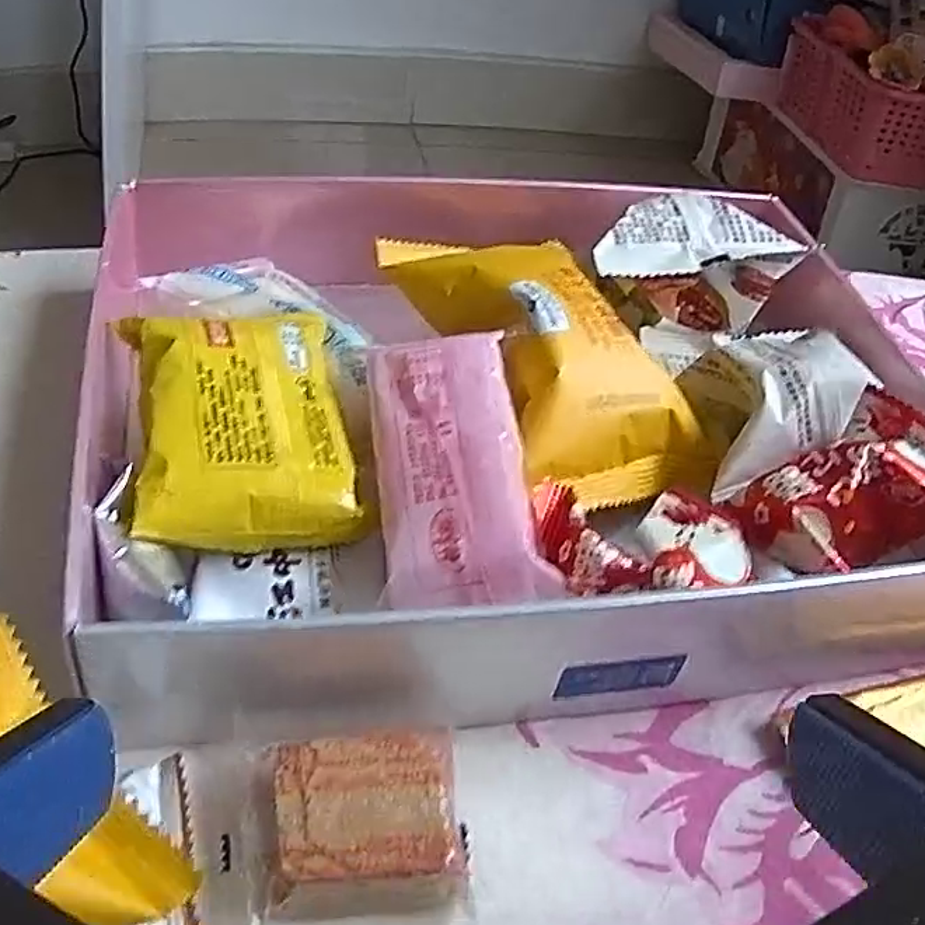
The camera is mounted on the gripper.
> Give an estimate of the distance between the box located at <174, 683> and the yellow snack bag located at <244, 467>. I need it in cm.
~5.8 centimeters
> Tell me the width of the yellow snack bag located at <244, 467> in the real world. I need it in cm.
~5.3 centimeters
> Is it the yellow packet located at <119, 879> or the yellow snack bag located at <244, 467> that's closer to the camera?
The yellow packet
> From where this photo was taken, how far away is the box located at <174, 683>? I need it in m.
~0.219 meters
